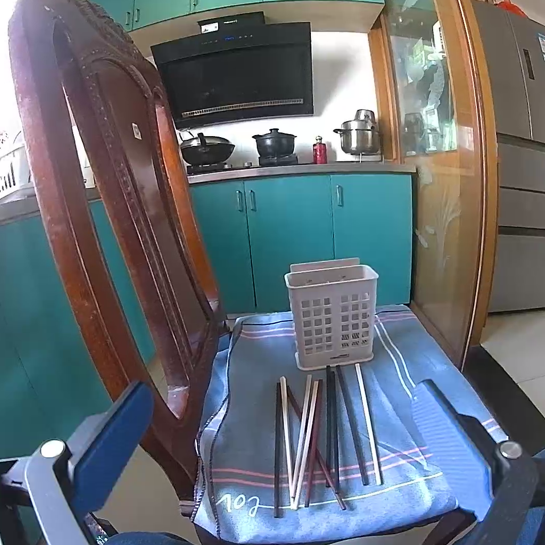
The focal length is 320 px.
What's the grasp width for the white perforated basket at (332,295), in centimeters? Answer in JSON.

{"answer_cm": 11.2}

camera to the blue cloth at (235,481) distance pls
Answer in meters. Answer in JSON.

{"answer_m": 0.274}

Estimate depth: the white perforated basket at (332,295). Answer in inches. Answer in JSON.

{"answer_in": 15.8}

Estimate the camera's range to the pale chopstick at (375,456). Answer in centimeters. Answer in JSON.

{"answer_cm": 29.3}

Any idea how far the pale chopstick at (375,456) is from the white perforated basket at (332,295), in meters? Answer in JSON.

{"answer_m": 0.205}

